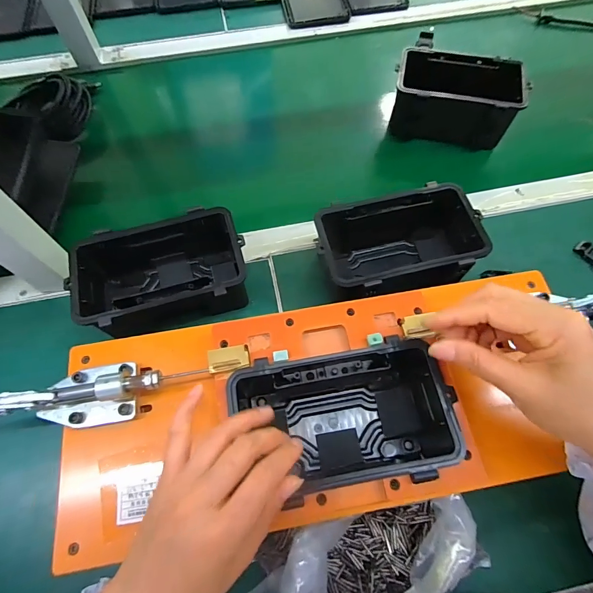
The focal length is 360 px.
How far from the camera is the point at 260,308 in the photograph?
0.442 meters

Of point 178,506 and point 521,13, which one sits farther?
point 521,13

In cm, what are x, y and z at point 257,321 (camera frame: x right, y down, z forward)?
(-3.5, 2.2, 32.8)

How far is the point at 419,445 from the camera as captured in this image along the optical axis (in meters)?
0.348

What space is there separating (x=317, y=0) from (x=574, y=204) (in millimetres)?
577

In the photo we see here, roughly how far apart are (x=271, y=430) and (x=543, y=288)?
0.301 m

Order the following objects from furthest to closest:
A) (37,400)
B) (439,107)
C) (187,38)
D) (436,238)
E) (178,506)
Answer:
(187,38), (439,107), (436,238), (37,400), (178,506)

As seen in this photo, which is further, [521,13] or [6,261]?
[521,13]

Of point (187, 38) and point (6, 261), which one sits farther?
point (187, 38)

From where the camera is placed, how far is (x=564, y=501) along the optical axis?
0.343 meters

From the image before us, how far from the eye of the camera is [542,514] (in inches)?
14.09

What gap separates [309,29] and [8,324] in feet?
2.290

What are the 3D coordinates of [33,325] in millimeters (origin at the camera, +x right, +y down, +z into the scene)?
(-390, 43, 538)

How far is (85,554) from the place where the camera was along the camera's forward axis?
277 mm

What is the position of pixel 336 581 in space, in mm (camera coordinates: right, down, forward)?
(35, 253, 321)

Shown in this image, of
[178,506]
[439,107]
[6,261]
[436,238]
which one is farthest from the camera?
[439,107]

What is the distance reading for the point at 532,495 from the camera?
0.365 m

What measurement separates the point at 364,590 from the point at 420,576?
53 mm

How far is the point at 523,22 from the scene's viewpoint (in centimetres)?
67.4

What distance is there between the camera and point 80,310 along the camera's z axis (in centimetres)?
35.8

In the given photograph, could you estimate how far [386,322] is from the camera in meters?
0.329

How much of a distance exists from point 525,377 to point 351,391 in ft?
0.548

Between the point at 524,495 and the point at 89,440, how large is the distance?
16.56 inches
